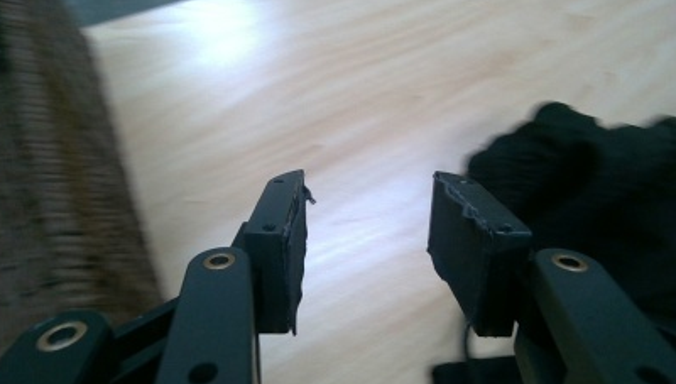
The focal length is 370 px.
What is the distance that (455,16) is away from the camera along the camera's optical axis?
360mm

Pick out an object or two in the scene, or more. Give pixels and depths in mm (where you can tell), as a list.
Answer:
- wooden table (230,44): 310 mm
- wicker basket (43,163)

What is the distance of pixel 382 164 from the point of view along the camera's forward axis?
0.275m

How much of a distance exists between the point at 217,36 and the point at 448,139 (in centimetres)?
21.3

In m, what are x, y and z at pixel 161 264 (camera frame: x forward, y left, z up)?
(0.224, 0.109, -0.045)

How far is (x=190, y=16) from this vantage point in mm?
320

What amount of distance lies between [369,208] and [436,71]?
150mm

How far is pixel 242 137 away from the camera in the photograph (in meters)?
0.271

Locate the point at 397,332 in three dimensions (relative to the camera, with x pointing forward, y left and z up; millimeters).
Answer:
(224, -37, -86)

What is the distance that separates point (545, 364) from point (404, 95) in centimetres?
26.6

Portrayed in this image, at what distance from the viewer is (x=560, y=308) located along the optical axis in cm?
6.1

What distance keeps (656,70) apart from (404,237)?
32.3 cm

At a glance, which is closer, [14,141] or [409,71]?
[14,141]

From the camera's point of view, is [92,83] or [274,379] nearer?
[274,379]

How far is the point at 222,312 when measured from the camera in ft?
0.196

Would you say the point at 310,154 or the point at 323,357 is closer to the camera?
the point at 323,357

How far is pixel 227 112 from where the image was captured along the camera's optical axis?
11.01 inches

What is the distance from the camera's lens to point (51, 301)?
20.8 cm
